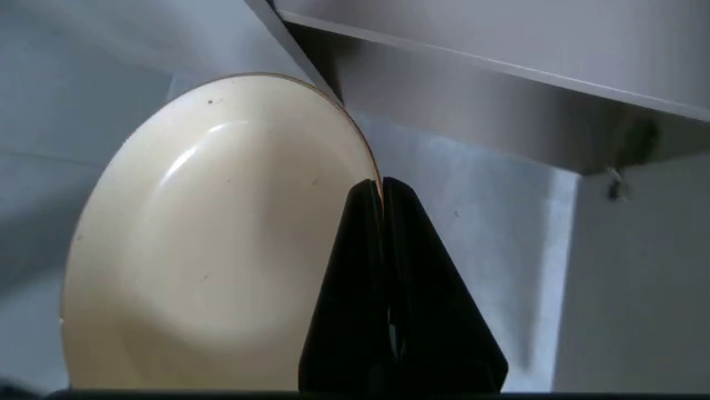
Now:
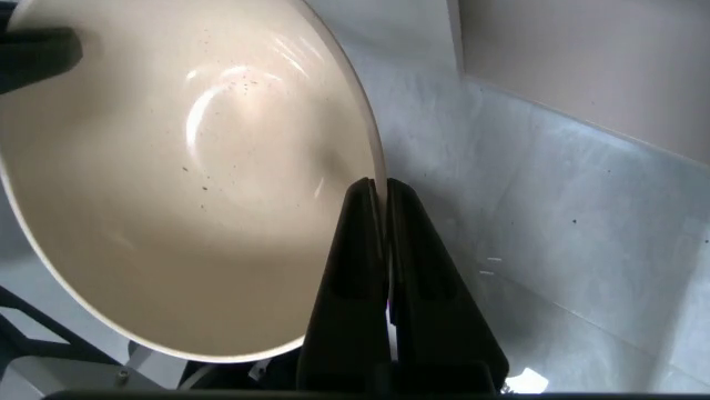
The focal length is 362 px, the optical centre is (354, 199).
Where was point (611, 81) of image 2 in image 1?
[454, 102]
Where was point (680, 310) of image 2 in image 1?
[542, 272]
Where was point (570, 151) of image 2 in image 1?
[444, 158]
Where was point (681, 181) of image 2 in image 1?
[525, 171]
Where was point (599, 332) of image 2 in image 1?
[489, 302]
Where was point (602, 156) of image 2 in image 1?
[468, 159]
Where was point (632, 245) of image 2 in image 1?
[501, 226]
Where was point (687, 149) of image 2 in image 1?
[512, 148]
